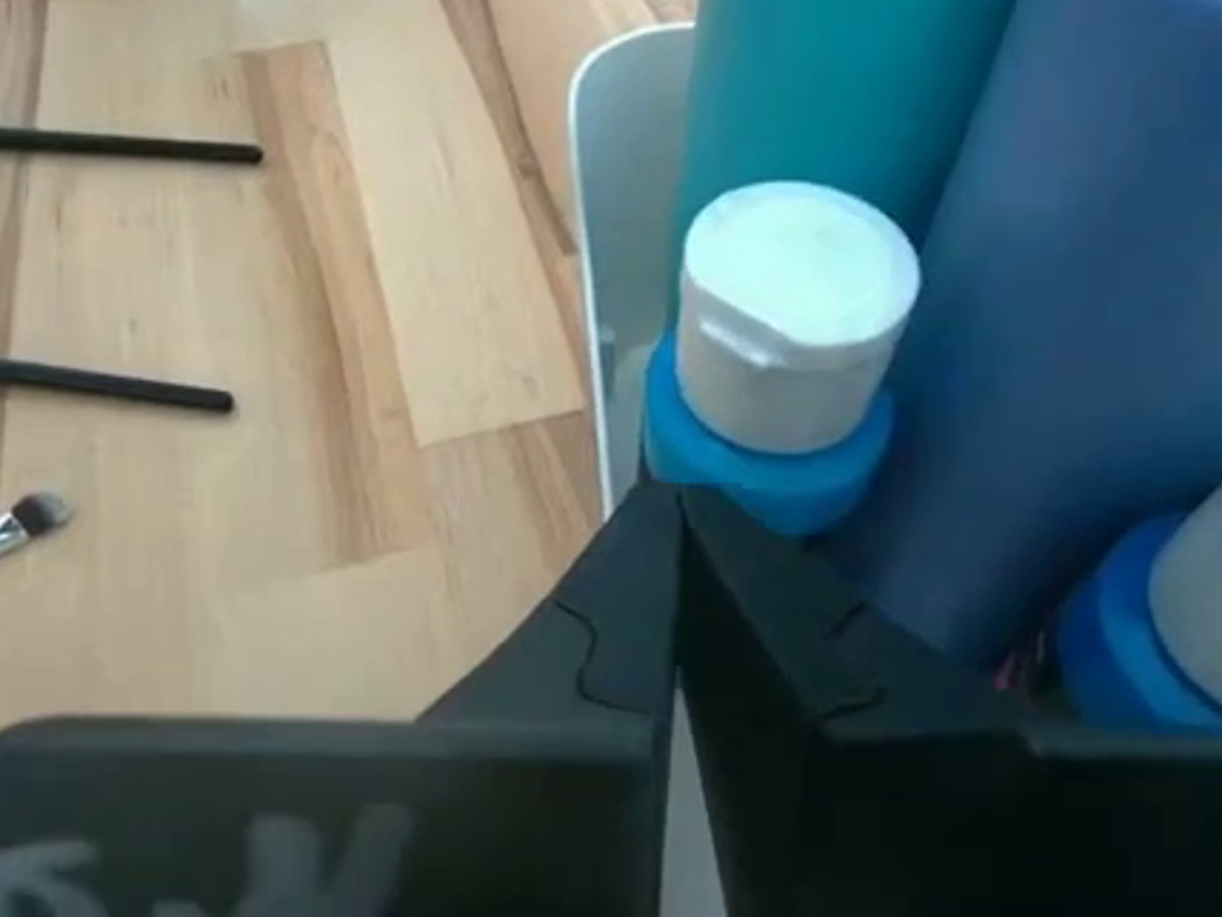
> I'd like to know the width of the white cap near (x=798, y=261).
24 mm
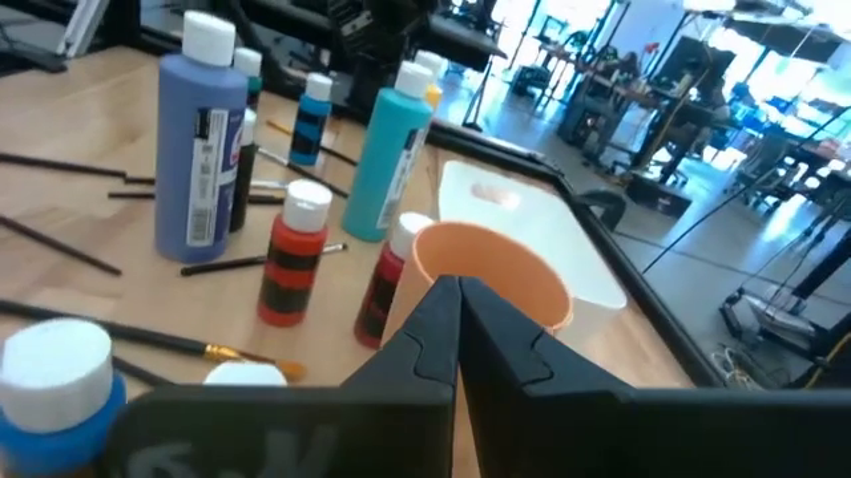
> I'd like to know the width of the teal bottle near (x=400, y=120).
46 mm
